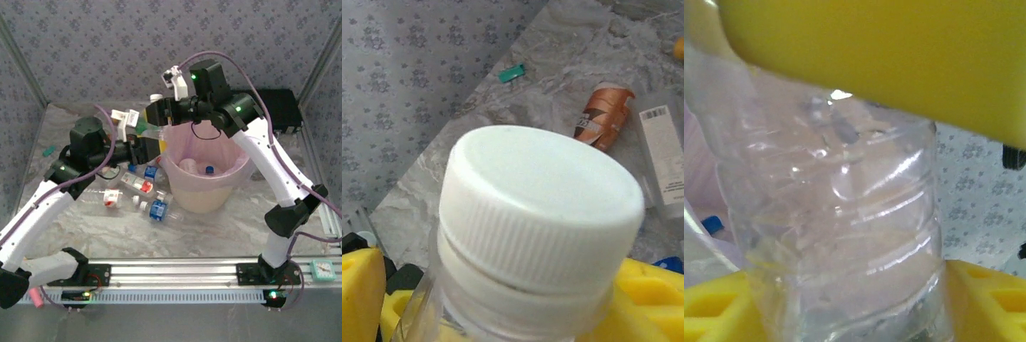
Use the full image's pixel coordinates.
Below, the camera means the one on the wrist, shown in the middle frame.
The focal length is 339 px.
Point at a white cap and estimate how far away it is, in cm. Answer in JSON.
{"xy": [537, 195], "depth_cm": 5.4}
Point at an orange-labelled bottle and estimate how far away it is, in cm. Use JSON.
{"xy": [605, 112], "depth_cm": 46.9}
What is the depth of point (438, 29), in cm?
67.4
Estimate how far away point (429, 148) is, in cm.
73.2
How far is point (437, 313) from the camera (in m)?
0.066
